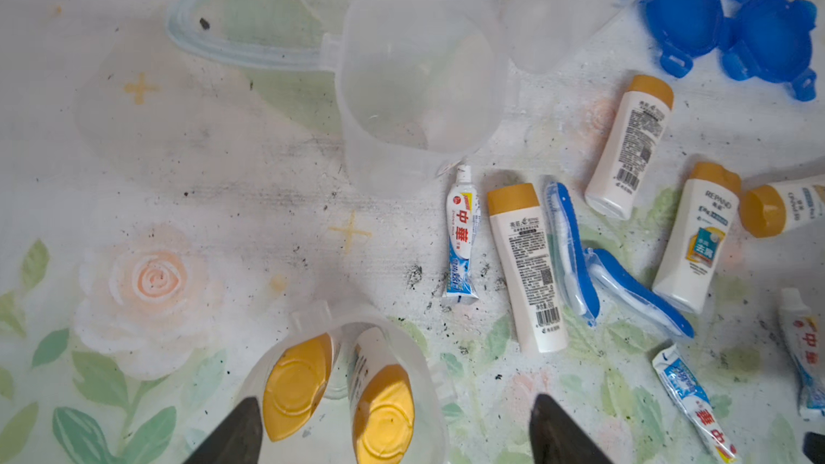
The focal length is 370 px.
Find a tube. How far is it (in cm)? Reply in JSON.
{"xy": [678, 379], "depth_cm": 29.4}
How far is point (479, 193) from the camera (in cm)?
30.0
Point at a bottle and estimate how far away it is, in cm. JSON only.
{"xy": [645, 110], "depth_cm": 30.5}
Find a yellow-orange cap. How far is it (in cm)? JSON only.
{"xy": [511, 198], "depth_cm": 27.9}
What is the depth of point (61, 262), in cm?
24.9
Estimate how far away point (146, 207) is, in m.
0.262
